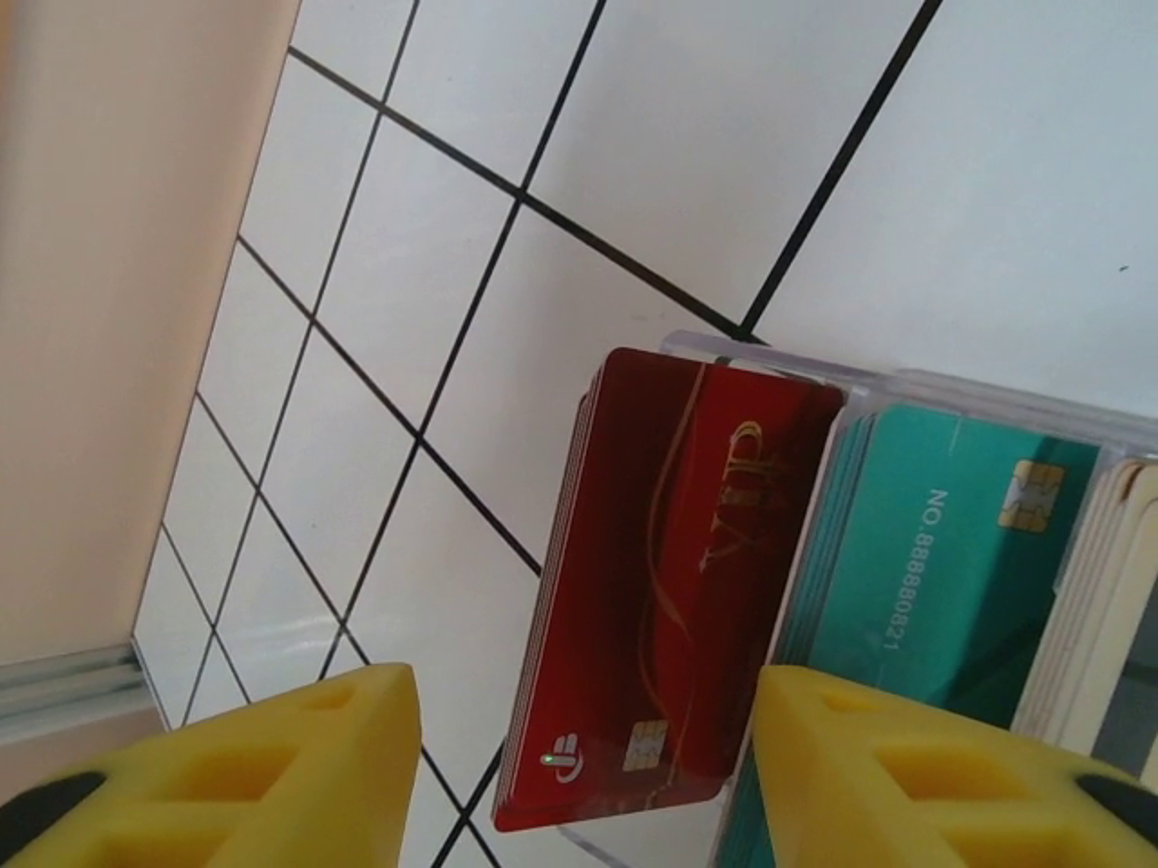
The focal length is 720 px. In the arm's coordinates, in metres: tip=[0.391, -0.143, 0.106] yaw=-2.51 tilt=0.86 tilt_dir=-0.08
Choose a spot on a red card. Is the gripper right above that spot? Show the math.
Red card: pixel (672, 579)
Spot straight below the gripper: (779, 630)
Error right in the image: about -0.011 m
Error up in the image: about 0.010 m
Image right, in the arm's axes = (cos(yaw), sin(yaw)) = (cos(-2.51), sin(-2.51)) = (-0.807, -0.590)
Image up, in the arm's axes = (-sin(yaw), cos(yaw)) = (0.590, -0.807)
Move = error right * image right + error up * image up = -0.011 * (-0.807, -0.590) + 0.010 * (0.590, -0.807) = (0.015, -0.002) m
Target = tip + move = (0.391, -0.143) + (0.015, -0.002) = (0.406, -0.145) m
Length of the move = sqrt(0.015^2 + (-0.002)^2) = 0.015 m
Lined up (within 0.02 m)? 0.015 < 0.02, so yes
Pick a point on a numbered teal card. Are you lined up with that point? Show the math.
Numbered teal card: pixel (921, 563)
Spot straight below the gripper: (779, 630)
Error right in the image: about 0.030 m
Error up in the image: about 0.016 m
Image right, in the arm's axes = (cos(yaw), sin(yaw)) = (cos(-2.51), sin(-2.51)) = (-0.807, -0.590)
Image up, in the arm's axes = (-sin(yaw), cos(yaw)) = (0.590, -0.807)
Move = error right * image right + error up * image up = 0.030 * (-0.807, -0.590) + 0.016 * (0.590, -0.807) = (-0.015, -0.031) m
Target = tip + move = (0.391, -0.143) + (-0.015, -0.031) = (0.376, -0.174) m
Length of the move = sqrt((-0.015)^2 + (-0.031)^2) = 0.034 m
Lined up (within 0.02 m)? 0.034 >= 0.02, so no
